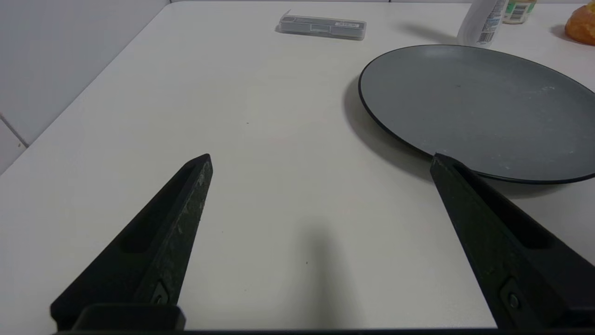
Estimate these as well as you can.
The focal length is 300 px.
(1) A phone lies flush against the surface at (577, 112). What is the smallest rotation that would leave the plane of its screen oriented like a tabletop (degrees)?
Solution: 21
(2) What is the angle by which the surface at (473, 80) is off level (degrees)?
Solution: 2
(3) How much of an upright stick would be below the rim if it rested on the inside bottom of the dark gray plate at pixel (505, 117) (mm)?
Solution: 17
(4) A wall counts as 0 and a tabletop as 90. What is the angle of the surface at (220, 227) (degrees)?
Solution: 90
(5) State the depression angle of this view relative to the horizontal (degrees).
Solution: 46
